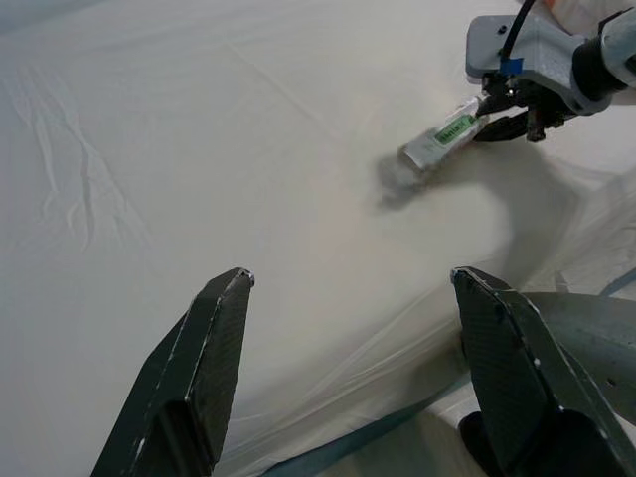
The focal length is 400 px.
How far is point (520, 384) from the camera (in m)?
0.073
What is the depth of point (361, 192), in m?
0.402
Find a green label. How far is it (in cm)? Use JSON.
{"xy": [447, 134], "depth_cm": 40.1}
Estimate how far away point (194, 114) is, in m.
0.501
